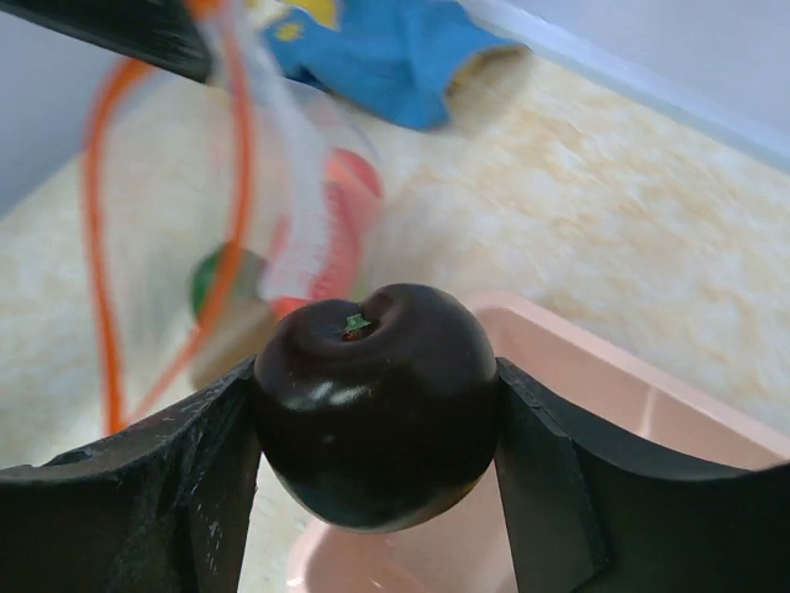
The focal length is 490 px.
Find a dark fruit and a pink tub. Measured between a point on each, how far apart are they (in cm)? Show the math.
Dark fruit: at (374, 402), depth ≈ 10.2 cm
Pink tub: at (457, 552), depth ≈ 37.0 cm
Difference across the image ≈ 18.1 cm
Depth difference = 37.0 - 10.2 = 26.8 cm
Distance = √(difference across the image² + depth difference²) = √(18.1² + 26.8²) = 32.3 cm
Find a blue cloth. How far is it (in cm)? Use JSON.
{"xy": [393, 54], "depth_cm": 50.3}
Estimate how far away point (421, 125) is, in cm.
52.6
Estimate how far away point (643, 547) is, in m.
0.060
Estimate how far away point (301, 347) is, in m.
0.114
